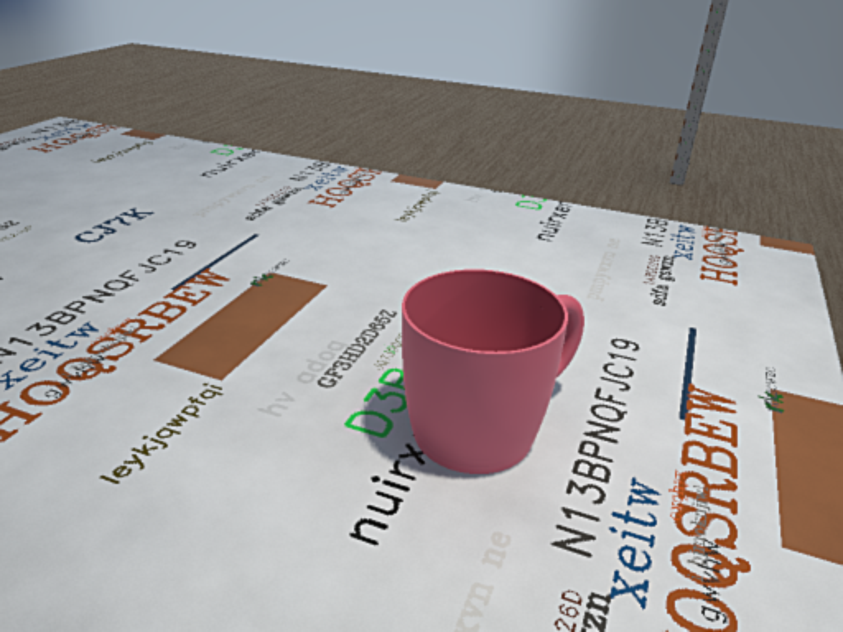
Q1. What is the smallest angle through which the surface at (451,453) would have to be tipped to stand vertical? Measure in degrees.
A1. 11

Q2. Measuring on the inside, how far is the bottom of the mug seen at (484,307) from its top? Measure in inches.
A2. 2.7

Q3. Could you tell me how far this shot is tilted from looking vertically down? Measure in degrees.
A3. 59

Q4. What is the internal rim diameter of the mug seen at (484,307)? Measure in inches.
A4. 2.9

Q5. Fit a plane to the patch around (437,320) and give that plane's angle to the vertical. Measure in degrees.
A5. 3

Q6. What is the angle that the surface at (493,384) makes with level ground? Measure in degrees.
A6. 89

